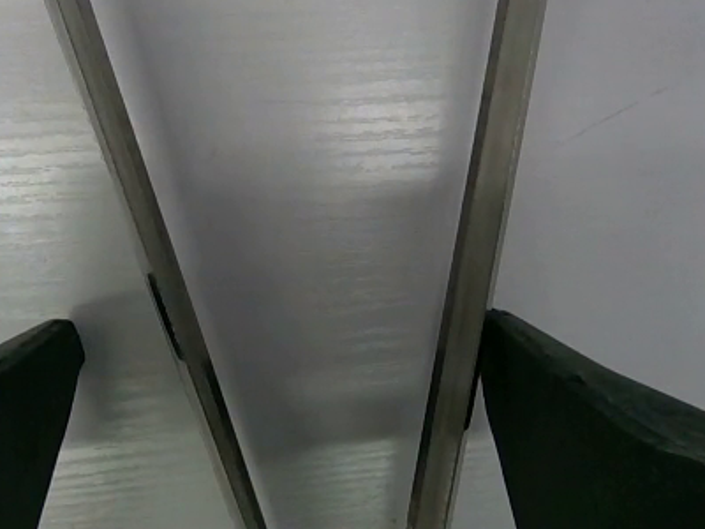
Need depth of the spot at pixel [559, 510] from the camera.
11 centimetres

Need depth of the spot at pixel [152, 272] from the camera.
15 centimetres

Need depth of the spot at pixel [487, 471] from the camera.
16 centimetres

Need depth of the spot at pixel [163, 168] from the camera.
14 centimetres

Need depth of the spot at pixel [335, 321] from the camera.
15 centimetres

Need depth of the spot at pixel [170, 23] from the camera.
14 centimetres

